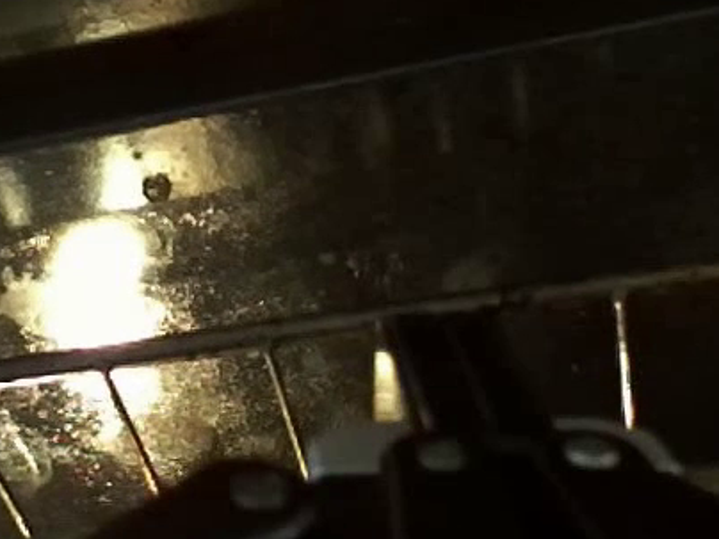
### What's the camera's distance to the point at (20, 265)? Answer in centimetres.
48.8 centimetres

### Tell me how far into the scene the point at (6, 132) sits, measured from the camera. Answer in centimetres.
45.0 centimetres

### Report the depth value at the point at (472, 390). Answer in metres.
0.145 metres

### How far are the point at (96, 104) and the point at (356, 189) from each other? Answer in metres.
0.097 metres

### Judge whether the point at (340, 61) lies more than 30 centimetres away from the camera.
yes

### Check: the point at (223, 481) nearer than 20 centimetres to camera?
yes

